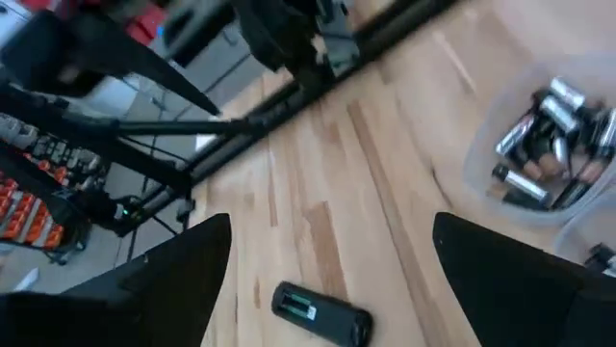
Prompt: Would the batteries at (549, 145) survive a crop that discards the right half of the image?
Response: no

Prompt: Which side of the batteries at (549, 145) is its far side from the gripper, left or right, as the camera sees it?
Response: right

